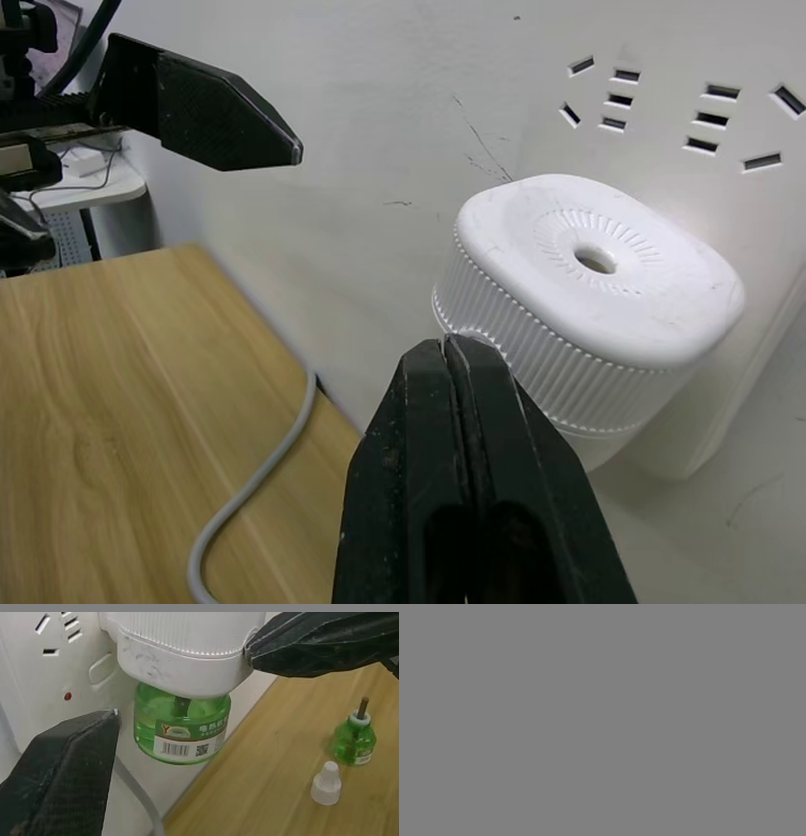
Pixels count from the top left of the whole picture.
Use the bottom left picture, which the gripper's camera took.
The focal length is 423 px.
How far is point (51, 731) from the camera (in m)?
0.082
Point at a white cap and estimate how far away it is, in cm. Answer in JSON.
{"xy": [324, 784], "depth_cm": 37.3}
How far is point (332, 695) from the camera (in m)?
0.519
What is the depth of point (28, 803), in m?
0.063
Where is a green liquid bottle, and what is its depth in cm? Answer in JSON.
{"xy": [181, 729], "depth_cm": 17.4}
